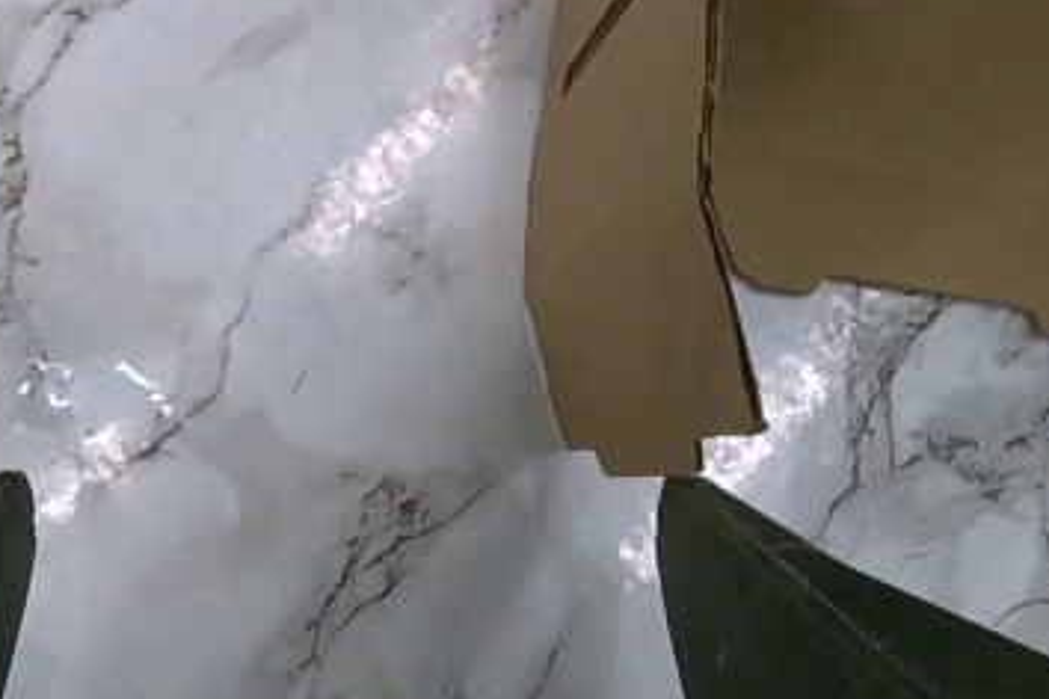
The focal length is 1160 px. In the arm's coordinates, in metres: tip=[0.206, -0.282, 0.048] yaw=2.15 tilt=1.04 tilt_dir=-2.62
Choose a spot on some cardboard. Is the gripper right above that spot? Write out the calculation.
Cardboard: pixel (970, 7)
Where the gripper would land: (330, 515)
Offset right in the image: about 0.110 m
Offset up in the image: about 0.087 m
Image right, in the arm's axes = (cos(yaw), sin(yaw)) = (cos(2.15), sin(2.15)) = (-0.547, 0.837)
Image up, in the arm's axes = (-sin(yaw), cos(yaw)) = (-0.837, -0.547)
Move = offset right * image right + offset up * image up = 0.110 * (-0.547, 0.837) + 0.087 * (-0.837, -0.547) = (-0.133, 0.044) m
Target = tip + move = (0.206, -0.282) + (-0.133, 0.044) = (0.073, -0.238) m
Length of the move = sqrt((-0.133)^2 + 0.044^2) = 0.140 m
Lined up (within 0.02 m)? 0.140 >= 0.02, so no
